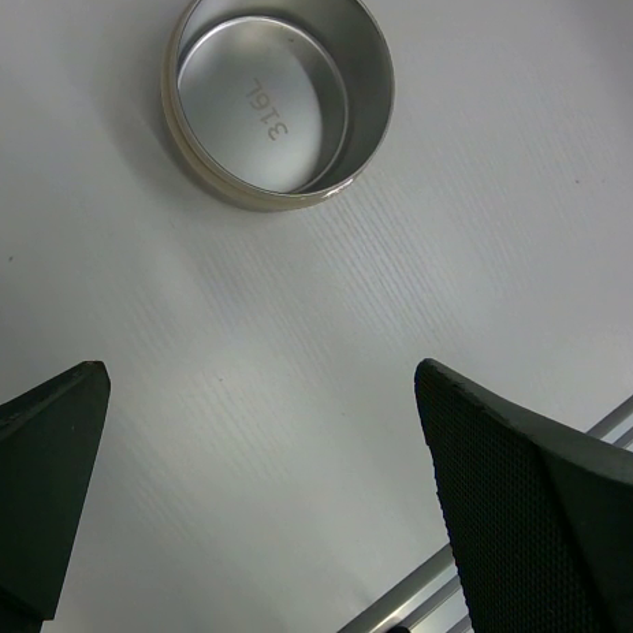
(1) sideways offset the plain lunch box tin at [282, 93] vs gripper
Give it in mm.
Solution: 13 right
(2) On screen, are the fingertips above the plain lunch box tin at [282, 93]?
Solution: no
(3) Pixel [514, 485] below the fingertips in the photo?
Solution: yes
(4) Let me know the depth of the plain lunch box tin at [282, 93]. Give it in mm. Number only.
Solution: 299
